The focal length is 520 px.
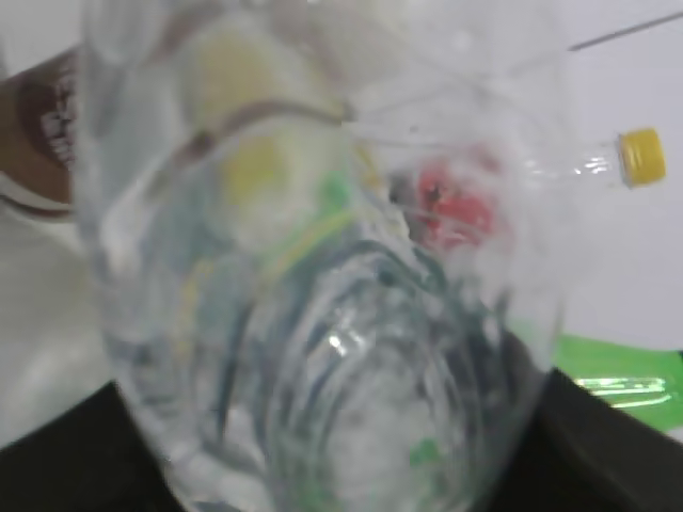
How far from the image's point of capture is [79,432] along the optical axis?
0.072 meters

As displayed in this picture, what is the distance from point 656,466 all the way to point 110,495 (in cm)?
6.6

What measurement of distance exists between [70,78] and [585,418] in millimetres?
169

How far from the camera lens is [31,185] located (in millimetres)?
182

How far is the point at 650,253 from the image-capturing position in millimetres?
324

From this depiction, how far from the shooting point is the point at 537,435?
0.248 ft

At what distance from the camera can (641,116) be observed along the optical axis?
0.314 m

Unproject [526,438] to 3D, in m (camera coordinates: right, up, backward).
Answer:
(0.028, -0.031, -0.080)

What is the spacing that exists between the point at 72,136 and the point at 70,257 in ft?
0.230

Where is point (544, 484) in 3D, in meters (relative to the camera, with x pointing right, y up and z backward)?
(0.028, -0.035, -0.073)

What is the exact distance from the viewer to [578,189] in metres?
0.319

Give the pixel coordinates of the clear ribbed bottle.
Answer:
[320,277]

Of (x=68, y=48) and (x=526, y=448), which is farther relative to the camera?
(x=68, y=48)

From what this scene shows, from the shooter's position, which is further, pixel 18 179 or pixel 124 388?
pixel 18 179

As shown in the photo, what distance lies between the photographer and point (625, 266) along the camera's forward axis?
0.326 m

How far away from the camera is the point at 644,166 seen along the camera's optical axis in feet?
0.937

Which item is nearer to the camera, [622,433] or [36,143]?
[622,433]

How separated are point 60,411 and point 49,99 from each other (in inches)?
4.49
